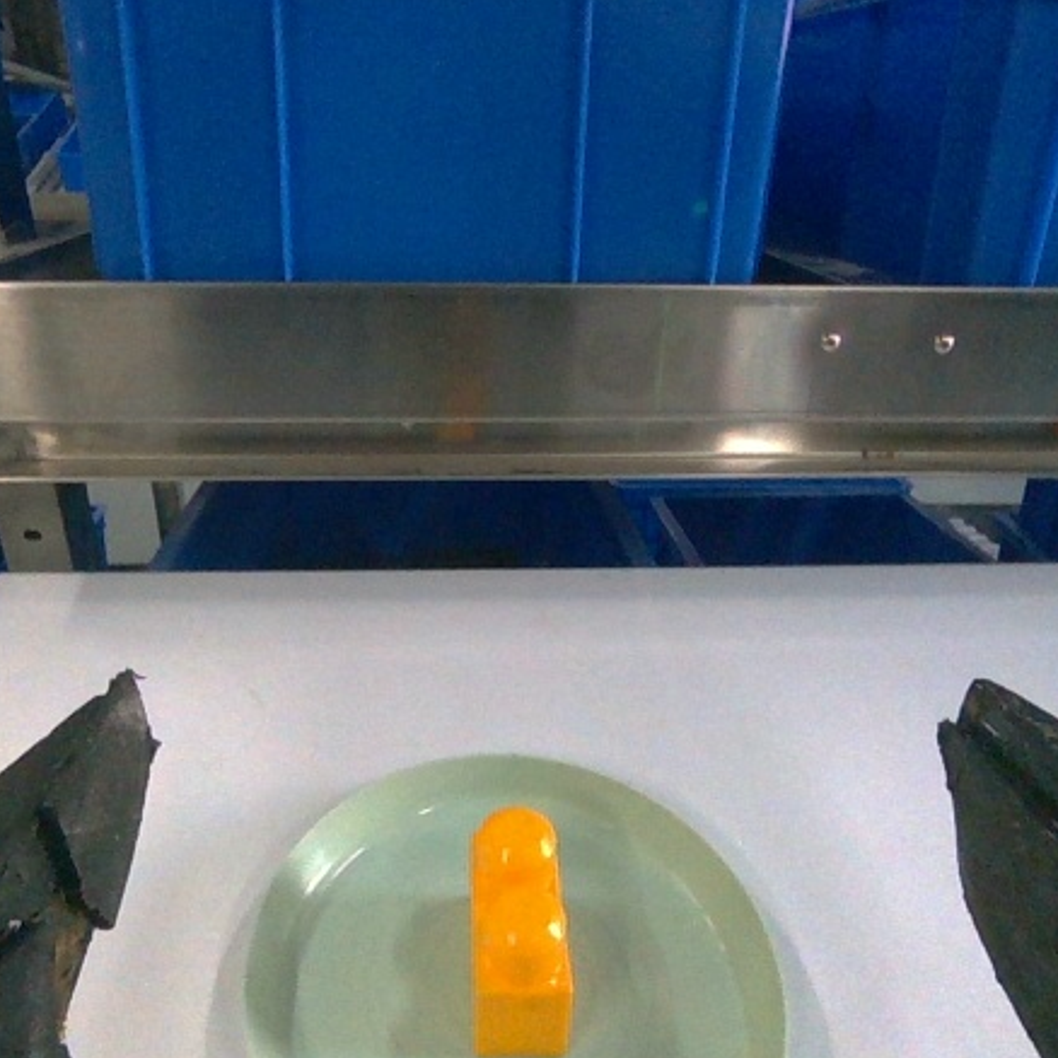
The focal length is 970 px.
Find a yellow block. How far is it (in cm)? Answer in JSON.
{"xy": [522, 938], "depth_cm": 29.9}
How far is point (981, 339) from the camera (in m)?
0.48
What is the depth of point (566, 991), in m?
0.30
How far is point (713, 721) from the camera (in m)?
0.47
